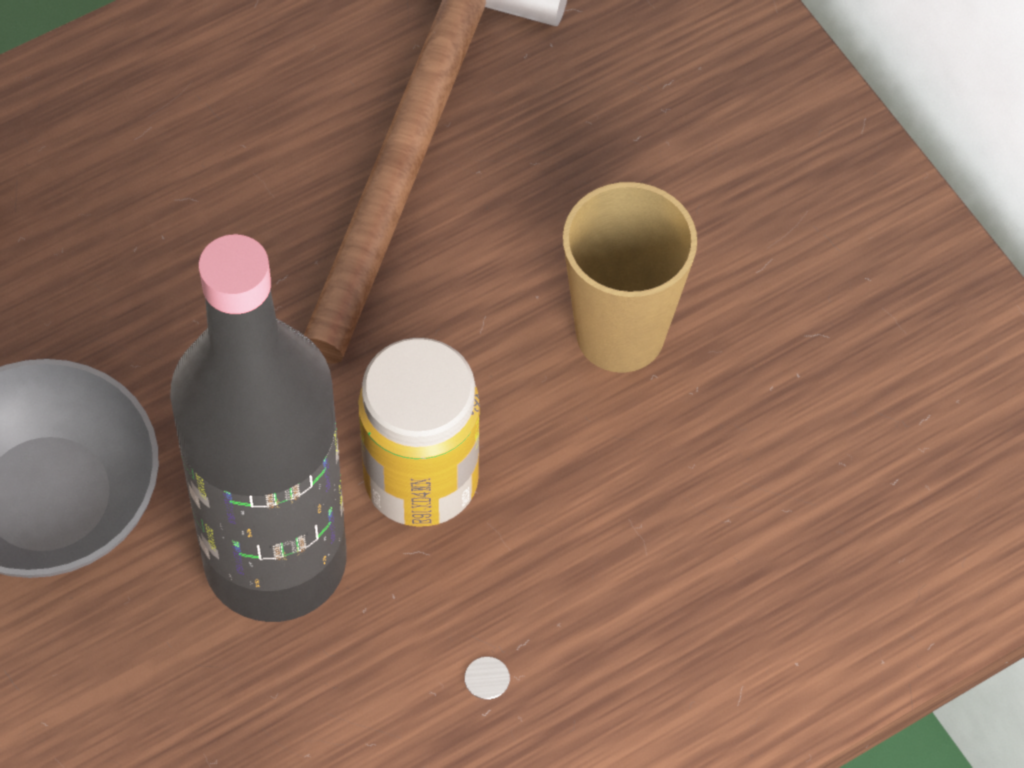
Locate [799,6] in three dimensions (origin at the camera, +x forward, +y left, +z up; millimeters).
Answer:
(1637, -170, 224)

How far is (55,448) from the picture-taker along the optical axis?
1.486 meters

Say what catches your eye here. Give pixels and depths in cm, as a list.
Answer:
- bottle (259, 445): 127.5 cm
- cup (627, 258): 150.7 cm

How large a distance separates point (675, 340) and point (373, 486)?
197 mm

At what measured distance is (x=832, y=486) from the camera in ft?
4.878

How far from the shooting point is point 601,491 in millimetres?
1483

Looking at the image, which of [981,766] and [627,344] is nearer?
[627,344]

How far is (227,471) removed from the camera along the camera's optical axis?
1.292m

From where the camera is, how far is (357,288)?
1514 mm

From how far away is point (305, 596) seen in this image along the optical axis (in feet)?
4.681

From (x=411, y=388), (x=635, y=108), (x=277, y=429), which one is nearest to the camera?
(x=277, y=429)

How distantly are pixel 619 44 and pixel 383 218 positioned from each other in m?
0.193

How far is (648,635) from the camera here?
1.444 metres

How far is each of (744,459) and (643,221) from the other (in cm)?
14.0

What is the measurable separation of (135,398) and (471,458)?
0.184 metres

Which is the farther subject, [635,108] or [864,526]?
[635,108]

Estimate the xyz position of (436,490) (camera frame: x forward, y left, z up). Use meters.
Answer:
(1.430, 0.039, -0.055)

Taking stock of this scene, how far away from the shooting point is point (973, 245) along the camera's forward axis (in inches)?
61.44
